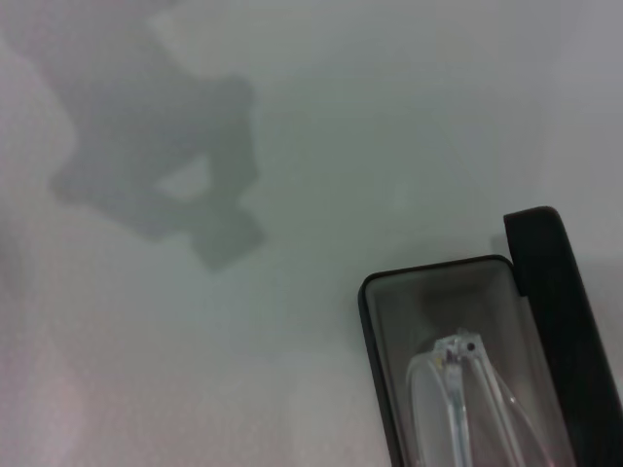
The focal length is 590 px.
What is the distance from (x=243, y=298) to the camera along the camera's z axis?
0.797ft

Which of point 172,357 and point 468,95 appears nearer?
point 172,357

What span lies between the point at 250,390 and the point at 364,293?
2.32 inches

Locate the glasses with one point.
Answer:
(457,385)

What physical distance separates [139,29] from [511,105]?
180 mm

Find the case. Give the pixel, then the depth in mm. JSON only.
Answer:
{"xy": [372, 303], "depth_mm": 237}

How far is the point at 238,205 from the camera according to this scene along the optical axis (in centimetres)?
25.6

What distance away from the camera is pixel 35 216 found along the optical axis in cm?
24.6

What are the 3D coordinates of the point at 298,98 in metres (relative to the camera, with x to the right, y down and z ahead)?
(-0.009, -0.064, 0.276)

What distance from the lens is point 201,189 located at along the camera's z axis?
0.257 m

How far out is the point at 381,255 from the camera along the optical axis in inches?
10.03

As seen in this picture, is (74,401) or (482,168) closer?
(74,401)

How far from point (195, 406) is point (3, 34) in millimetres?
191

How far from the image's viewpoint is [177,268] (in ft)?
0.802

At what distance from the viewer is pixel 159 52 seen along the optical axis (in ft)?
0.909

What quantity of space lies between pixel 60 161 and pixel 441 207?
0.167m

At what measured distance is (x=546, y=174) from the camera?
27.5cm

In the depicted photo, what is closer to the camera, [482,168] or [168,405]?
[168,405]

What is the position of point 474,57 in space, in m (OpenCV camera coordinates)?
(0.077, -0.088, 0.293)
